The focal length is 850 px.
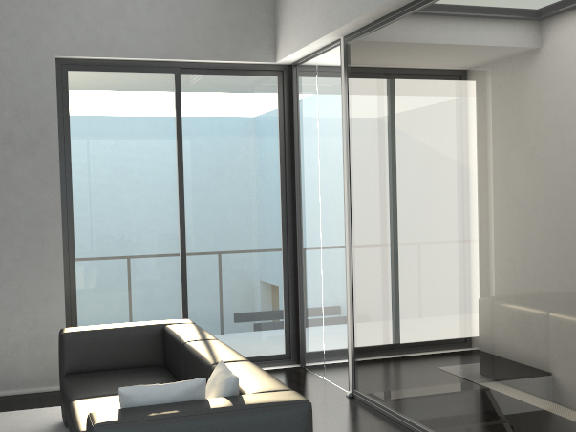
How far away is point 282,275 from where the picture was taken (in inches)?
301

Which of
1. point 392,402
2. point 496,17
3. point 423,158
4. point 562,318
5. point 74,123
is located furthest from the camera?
point 74,123

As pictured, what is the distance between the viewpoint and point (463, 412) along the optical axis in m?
4.74

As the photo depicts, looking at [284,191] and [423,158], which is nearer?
[423,158]

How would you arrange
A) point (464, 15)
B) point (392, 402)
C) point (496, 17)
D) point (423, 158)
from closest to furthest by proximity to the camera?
point (496, 17) < point (464, 15) < point (423, 158) < point (392, 402)

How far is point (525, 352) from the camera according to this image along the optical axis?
163 inches

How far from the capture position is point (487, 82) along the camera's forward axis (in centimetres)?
439

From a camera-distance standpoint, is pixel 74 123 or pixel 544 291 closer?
pixel 544 291

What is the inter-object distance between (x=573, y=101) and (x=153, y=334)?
334 cm

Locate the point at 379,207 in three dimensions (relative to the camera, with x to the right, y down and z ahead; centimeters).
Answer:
(63, -6, 579)

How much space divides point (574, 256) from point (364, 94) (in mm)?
2588

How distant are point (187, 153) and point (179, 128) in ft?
0.74

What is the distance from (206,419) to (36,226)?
392cm

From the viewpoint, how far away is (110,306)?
23.5ft

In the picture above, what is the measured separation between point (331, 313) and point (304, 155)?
4.70 feet

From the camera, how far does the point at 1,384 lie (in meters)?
6.83

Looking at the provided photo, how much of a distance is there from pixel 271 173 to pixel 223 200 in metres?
0.51

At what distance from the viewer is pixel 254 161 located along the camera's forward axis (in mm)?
7561

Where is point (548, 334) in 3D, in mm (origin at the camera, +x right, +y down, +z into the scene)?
(1230, 561, 3939)

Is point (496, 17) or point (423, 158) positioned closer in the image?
point (496, 17)

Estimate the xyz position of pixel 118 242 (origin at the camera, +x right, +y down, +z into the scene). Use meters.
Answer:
(-1.42, 0.22, 7.19)

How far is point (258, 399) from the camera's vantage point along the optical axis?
3.57 m

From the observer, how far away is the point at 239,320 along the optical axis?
7536 mm
